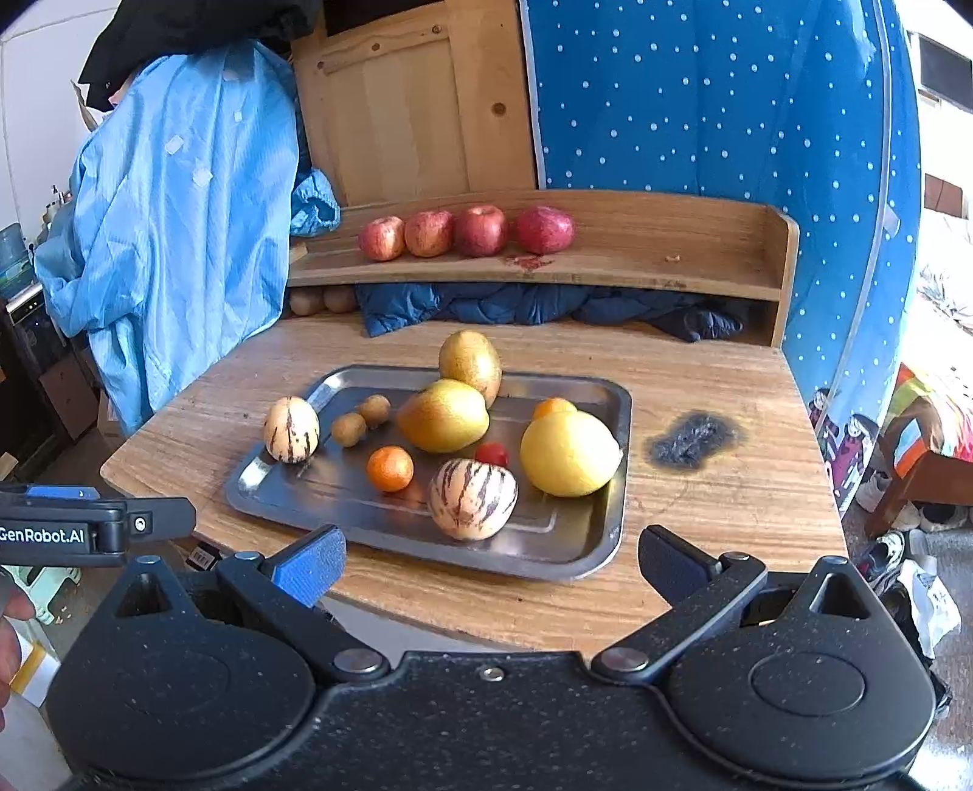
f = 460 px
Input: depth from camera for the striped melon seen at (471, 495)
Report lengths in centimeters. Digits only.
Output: 25.2
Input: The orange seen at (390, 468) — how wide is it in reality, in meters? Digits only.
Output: 0.034
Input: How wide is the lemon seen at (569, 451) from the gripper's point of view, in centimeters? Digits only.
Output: 6.0
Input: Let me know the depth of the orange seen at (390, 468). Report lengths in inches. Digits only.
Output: 12.2
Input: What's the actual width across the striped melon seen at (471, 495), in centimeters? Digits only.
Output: 5.0
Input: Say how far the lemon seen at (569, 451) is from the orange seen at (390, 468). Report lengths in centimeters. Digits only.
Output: 12.5
